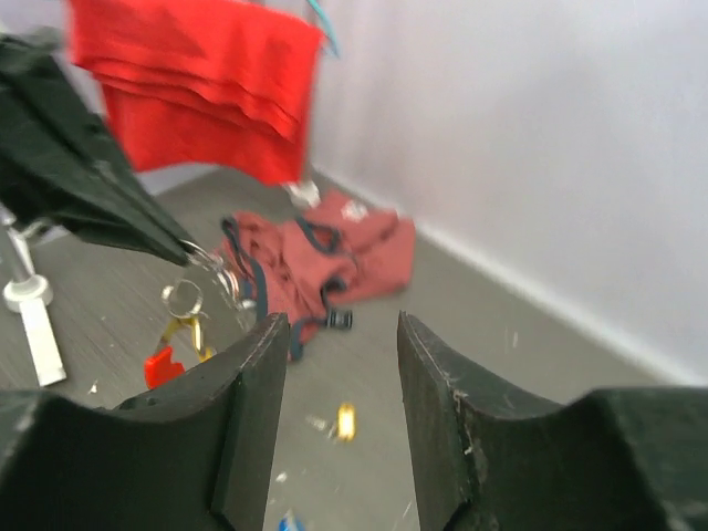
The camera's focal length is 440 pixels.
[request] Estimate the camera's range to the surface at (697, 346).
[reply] About 25.4 in.
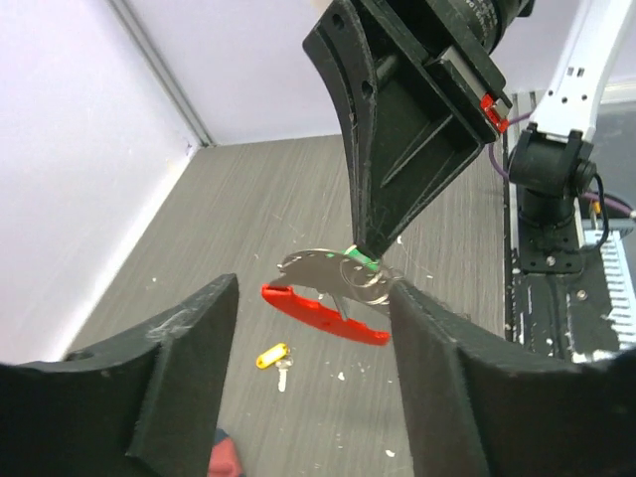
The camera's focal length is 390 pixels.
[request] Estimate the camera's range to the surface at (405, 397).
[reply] About 4.8 in.
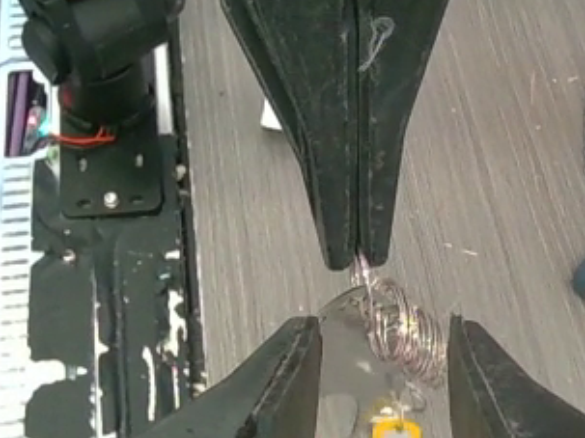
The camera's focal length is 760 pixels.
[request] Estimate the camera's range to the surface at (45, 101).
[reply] About 23.9 in.
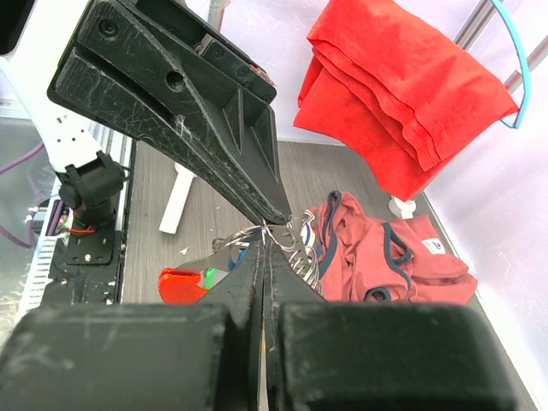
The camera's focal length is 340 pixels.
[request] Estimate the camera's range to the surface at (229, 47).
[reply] About 7.0 in.
